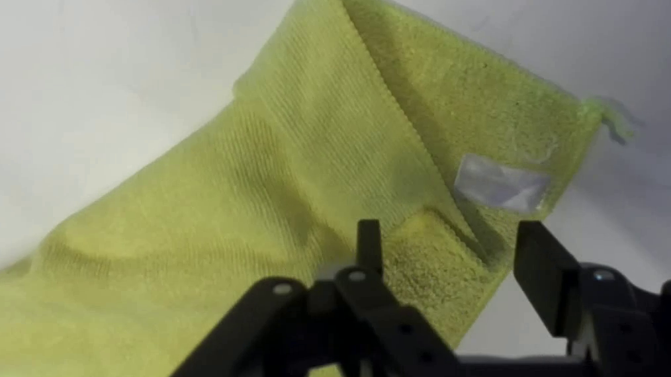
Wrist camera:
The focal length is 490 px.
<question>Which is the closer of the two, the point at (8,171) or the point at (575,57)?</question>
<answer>point at (575,57)</answer>
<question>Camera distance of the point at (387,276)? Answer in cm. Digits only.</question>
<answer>20.8</answer>
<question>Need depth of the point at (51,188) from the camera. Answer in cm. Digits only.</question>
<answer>24.1</answer>
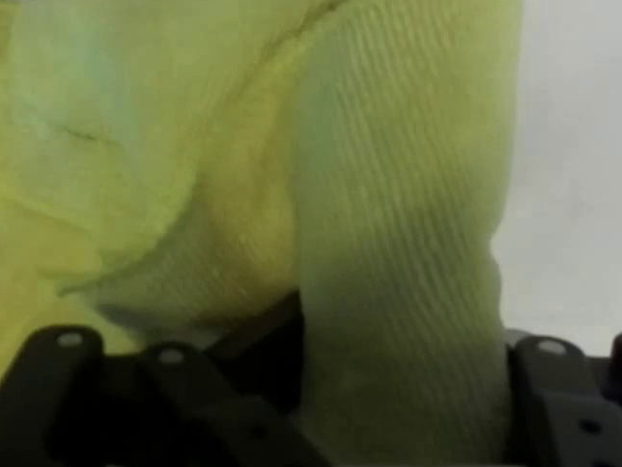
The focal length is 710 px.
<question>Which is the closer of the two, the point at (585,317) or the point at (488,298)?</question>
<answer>point at (488,298)</answer>
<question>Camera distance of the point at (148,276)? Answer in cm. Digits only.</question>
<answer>15.7</answer>
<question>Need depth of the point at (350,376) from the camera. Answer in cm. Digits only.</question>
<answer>14.1</answer>
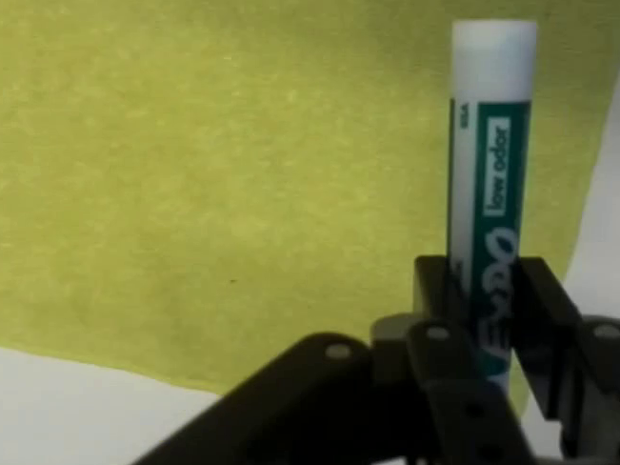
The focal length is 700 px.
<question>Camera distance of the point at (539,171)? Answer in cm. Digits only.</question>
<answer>27.0</answer>
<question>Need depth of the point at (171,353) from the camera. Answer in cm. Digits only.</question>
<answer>31.2</answer>
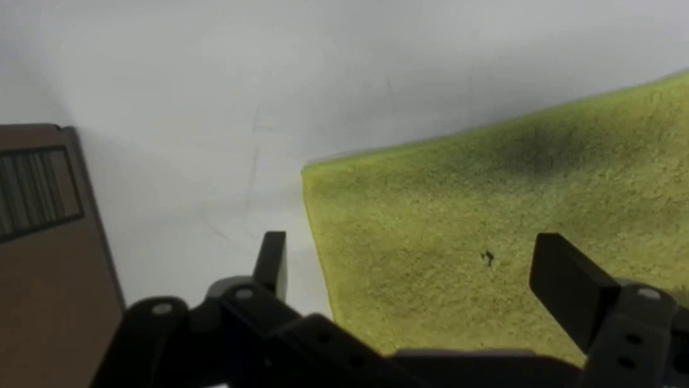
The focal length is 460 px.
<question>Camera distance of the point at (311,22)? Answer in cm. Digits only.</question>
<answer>21.1</answer>
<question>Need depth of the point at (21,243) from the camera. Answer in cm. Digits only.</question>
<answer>20.0</answer>
